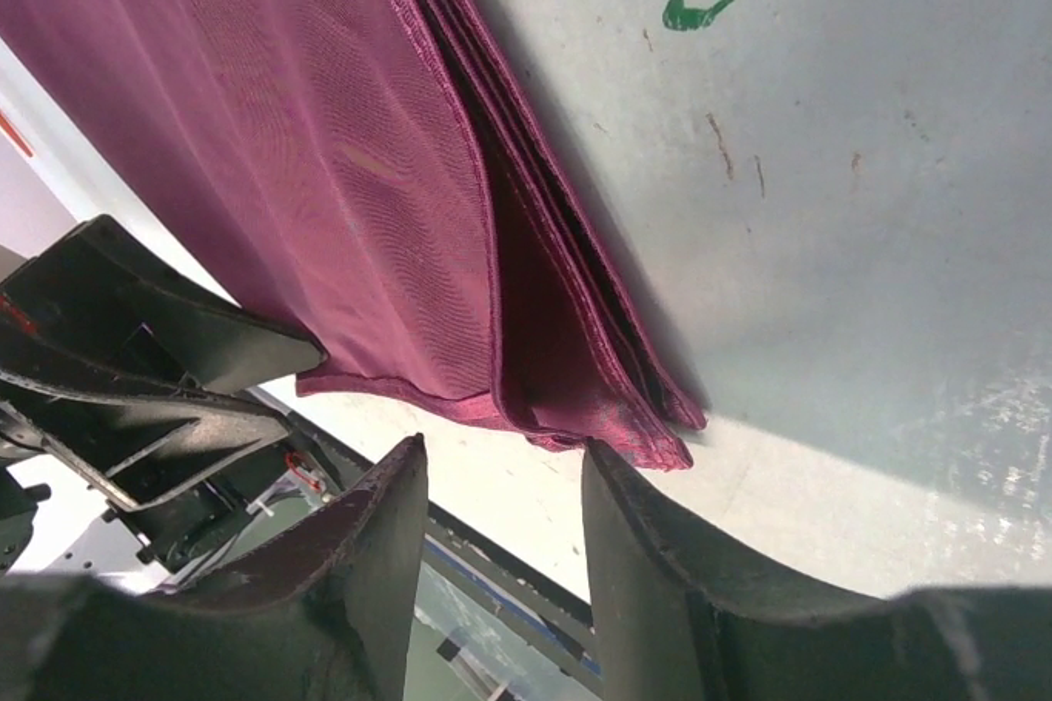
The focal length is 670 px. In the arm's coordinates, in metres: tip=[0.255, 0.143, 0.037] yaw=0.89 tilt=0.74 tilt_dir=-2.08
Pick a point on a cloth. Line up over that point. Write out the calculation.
Cloth: at (316, 131)
Spot straight below the gripper: (559, 389)
Error right in the picture: about -0.080 m
Error up in the picture: about 0.030 m
Picture right, in the arm's axes = (cos(yaw), sin(yaw)) = (cos(0.89), sin(0.89)) = (0.629, 0.777)
Picture up, in the arm's axes = (-sin(yaw), cos(yaw)) = (-0.777, 0.629)
Move = error right * picture right + error up * picture up = -0.080 * (0.629, 0.777) + 0.030 * (-0.777, 0.629) = (-0.074, -0.043) m
Target = tip + move = (0.255, 0.143) + (-0.074, -0.043) = (0.181, 0.100) m
Distance to move = sqrt((-0.074)^2 + (-0.043)^2) = 0.086 m
Lined up before moving (within 0.02 m)? 0.086 >= 0.02, so no
